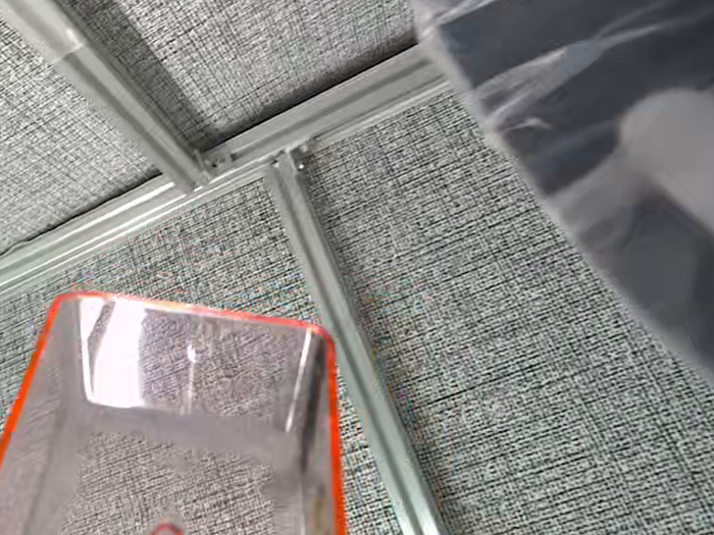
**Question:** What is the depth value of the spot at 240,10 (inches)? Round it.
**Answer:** That's 23 in.

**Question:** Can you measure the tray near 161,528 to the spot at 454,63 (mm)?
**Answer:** approx 160 mm

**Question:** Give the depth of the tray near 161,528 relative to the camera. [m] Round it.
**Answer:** Around 0.09 m.

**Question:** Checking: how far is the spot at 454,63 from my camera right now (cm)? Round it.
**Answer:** The camera is 21 cm from the spot at 454,63.

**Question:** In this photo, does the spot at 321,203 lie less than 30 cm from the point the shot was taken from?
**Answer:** No.

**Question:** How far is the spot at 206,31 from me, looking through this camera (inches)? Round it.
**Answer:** Estimated at 23 in.

